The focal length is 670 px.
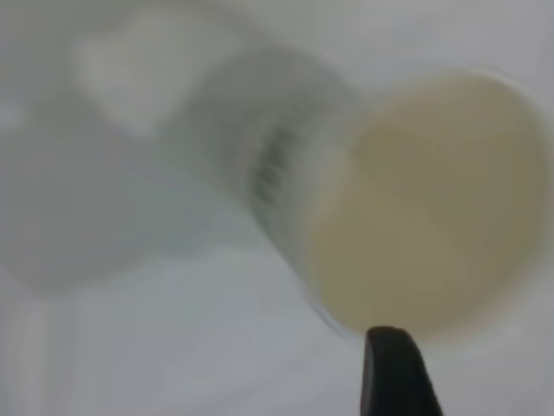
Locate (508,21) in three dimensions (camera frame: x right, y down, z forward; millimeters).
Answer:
(113, -91, 337)

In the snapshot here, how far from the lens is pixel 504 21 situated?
1.104 feet

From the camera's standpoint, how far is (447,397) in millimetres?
375

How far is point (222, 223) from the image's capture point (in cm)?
30.6

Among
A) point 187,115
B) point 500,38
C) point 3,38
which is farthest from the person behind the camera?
point 500,38

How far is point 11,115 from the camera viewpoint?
10.41 inches

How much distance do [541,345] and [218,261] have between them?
0.20 metres

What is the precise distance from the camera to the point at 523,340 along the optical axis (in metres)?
0.39

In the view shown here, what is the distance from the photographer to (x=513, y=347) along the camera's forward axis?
0.39m

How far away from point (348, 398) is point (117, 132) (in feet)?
0.60

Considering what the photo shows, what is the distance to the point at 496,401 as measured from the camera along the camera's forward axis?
38.9cm

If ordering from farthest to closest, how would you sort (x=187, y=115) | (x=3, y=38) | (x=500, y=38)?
(x=500, y=38) → (x=187, y=115) → (x=3, y=38)

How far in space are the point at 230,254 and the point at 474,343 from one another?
15.5 centimetres

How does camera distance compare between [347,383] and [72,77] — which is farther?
[347,383]

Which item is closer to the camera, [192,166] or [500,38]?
[192,166]

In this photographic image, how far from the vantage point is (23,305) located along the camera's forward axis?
28.2 cm

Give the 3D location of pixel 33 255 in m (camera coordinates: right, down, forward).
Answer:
(-0.102, 0.020, 0.279)

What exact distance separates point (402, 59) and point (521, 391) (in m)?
0.21

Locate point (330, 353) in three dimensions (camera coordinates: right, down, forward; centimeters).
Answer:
(2.7, 7.5, 34.2)

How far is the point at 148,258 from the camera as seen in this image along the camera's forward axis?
297 mm

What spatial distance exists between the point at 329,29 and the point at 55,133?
128 mm

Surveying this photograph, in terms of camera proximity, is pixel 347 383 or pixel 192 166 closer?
pixel 192 166

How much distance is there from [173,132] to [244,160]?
0.114ft
